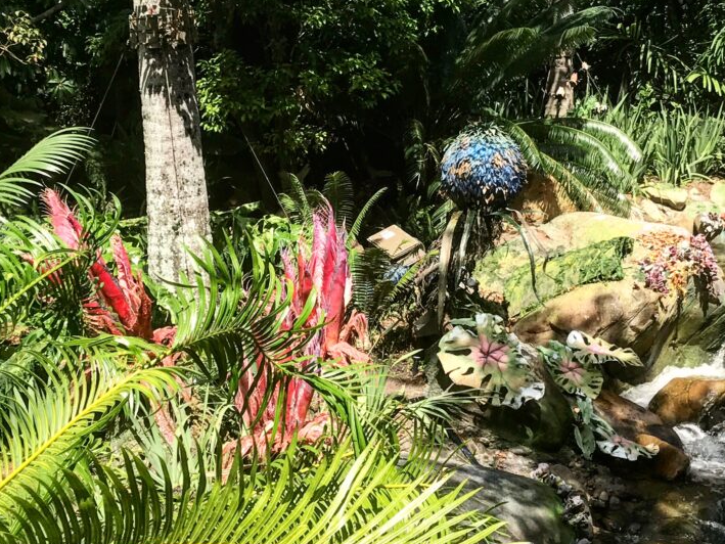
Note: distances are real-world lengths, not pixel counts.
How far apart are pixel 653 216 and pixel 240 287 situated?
810cm

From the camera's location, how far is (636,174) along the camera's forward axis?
9.67 metres

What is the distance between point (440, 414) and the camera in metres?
3.32

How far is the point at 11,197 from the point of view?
2.89 m

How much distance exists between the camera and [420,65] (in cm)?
874

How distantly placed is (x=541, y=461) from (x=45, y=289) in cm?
320

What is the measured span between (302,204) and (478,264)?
1466 millimetres

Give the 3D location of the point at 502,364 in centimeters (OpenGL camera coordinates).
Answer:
(83, -55, -521)

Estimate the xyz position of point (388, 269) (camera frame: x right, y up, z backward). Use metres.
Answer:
(0.18, 0.02, -6.00)

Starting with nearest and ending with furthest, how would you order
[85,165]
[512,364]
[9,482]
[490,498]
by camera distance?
1. [9,482]
2. [490,498]
3. [512,364]
4. [85,165]

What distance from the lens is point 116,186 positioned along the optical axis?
8565 mm

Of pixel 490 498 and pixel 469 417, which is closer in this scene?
pixel 490 498

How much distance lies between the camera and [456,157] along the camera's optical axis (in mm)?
4548

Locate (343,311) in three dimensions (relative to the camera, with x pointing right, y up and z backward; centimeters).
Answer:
(-10, -20, -440)

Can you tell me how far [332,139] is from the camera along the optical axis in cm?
906

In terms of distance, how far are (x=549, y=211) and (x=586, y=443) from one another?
4.27 meters

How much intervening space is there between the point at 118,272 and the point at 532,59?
5968 mm

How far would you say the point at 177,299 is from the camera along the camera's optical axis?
256cm

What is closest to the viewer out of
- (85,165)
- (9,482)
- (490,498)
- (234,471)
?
(234,471)

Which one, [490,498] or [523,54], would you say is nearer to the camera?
[490,498]

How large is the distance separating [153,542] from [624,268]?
521 cm

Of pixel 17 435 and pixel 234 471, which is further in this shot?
pixel 17 435

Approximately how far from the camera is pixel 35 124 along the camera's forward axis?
27.5 ft
